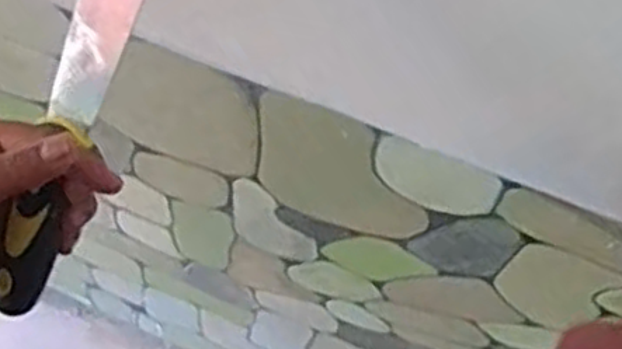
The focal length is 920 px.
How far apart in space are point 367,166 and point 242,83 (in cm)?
11.5

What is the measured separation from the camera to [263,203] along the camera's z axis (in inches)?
33.01

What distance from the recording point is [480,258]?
754mm

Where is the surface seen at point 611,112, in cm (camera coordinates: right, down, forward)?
(16.4, -3.4, 53.6)

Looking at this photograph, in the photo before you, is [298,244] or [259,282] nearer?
[298,244]

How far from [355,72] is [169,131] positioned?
9.07 inches

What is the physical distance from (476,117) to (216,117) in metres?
0.214

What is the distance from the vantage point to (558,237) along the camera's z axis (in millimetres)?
672

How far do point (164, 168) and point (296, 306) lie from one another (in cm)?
28.9

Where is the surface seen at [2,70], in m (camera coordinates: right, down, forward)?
(-0.266, -0.090, 0.773)

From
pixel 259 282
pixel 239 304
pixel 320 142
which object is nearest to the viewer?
pixel 320 142

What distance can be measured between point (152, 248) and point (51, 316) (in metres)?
0.519

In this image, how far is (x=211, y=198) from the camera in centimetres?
87.6

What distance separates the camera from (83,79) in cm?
45.2

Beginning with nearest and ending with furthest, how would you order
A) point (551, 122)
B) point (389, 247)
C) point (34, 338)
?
point (551, 122) < point (389, 247) < point (34, 338)

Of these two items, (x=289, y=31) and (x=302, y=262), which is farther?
(x=302, y=262)

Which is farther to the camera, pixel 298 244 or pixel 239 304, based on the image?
pixel 239 304

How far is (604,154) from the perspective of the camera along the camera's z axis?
22.58 inches

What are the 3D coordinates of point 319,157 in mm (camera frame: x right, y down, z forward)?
(6, -13, 713)

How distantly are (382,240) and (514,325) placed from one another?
0.154 metres

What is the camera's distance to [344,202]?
0.768 meters

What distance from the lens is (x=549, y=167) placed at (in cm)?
60.3

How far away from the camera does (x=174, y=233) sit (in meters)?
0.999
